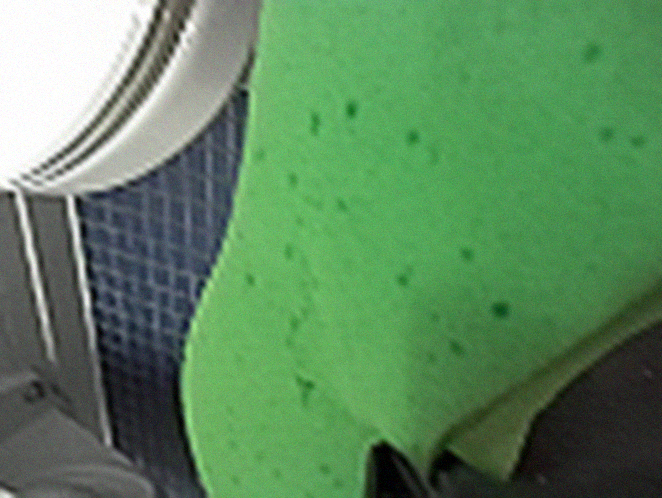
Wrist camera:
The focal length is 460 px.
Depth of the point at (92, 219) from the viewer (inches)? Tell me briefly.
The depth is 39.2 in.
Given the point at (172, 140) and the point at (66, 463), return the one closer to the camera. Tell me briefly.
It's the point at (172, 140).
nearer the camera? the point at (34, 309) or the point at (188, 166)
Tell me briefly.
That would be the point at (188, 166).
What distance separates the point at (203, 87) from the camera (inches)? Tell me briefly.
Roughly 11.2 in.
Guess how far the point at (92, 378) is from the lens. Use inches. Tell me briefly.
46.8 in from the camera.
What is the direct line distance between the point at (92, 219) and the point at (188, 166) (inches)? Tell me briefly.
Around 12.6 in.
